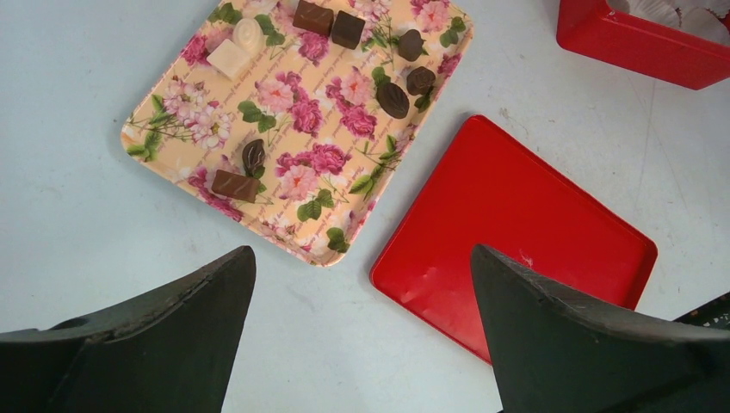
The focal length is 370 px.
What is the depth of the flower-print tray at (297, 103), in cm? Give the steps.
True size ≈ 21.4 cm
Edges: (202, 27), (406, 149)
Size in the image = √((406 − 202)² + (149 − 27)²) = 238 px
Distance from the camera = focal length × true size / size in the image = 370 × 21.4 / 238 = 33.3 cm
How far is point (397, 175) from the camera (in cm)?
35.6
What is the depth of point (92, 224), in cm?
30.2
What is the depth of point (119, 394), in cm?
6.7
